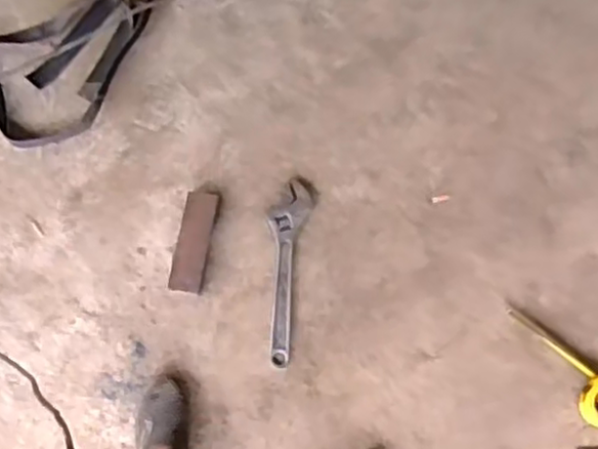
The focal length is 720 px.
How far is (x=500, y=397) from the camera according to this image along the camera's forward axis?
139.5 cm

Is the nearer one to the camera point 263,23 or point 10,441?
point 10,441

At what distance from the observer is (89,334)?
4.568 feet

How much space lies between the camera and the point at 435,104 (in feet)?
5.03

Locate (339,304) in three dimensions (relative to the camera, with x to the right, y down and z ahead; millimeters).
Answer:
(75, 162, 1435)

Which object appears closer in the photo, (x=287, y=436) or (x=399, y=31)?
(x=287, y=436)

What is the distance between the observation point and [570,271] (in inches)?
56.86

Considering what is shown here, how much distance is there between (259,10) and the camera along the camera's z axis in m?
1.56

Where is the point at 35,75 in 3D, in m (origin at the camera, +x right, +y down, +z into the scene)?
(-0.554, -0.308, 1.505)

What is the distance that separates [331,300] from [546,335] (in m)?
0.41

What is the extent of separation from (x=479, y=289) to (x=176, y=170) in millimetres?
637

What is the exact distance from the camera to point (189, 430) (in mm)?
1363

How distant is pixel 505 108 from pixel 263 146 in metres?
0.49

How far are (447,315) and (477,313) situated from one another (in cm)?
5.4

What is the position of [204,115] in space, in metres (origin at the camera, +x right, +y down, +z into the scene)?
(-0.196, -0.215, 1.480)

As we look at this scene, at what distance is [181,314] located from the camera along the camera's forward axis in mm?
1412

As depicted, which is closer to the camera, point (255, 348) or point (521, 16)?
point (255, 348)

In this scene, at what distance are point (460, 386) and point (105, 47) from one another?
3.239 ft

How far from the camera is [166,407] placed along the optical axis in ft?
4.33

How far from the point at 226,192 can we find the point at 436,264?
0.43 m

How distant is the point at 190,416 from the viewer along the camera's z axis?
4.488 ft
